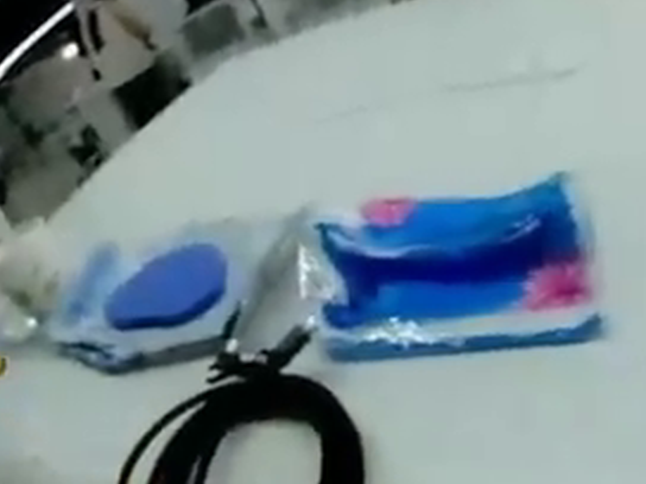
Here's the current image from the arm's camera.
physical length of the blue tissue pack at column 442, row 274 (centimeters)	14
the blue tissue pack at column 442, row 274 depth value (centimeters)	23
